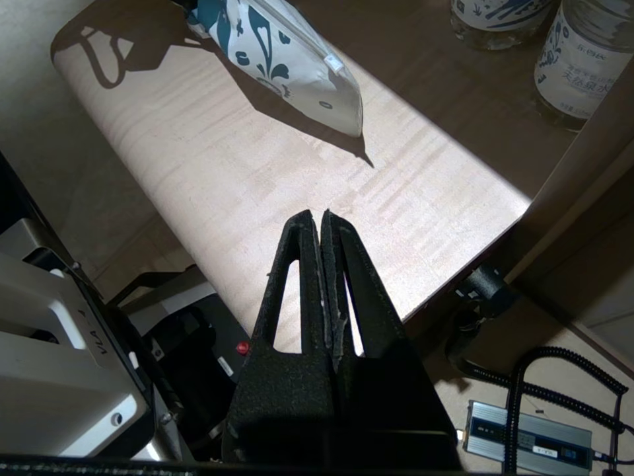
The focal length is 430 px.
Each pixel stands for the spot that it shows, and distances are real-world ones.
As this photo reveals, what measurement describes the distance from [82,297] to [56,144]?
4.288ft

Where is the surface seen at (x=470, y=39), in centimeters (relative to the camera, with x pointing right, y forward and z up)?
(11.8, 34.1, 15.3)

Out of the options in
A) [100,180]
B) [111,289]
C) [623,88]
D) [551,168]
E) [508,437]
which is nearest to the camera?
[623,88]

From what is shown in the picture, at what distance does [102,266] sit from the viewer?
1.284 metres

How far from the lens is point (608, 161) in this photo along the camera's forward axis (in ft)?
0.649

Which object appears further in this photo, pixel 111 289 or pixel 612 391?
pixel 111 289

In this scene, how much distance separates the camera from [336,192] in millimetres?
328

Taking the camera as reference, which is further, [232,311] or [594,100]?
[232,311]

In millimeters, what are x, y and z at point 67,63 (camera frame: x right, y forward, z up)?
(-266, 433, 187)

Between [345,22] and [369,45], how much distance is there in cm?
3.5

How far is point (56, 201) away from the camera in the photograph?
4.638ft

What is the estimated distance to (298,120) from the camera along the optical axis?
1.166 ft

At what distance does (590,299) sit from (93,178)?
1429mm

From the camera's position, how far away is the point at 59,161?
57.67 inches

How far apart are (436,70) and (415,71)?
0.017 metres

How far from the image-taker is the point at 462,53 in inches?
13.70

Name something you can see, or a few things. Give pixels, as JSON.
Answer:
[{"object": "bag", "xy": [285, 59]}]

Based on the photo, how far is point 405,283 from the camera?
29.8 centimetres
